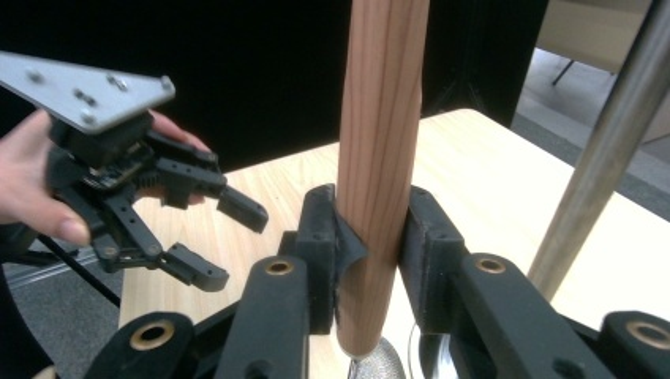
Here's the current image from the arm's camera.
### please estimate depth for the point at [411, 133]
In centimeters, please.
7.8

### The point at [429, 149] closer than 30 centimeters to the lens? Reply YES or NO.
NO

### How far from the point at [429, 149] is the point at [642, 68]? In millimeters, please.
418

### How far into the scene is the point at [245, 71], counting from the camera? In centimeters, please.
108.9

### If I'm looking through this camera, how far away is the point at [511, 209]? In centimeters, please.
42.6

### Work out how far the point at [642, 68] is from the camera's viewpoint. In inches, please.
4.9

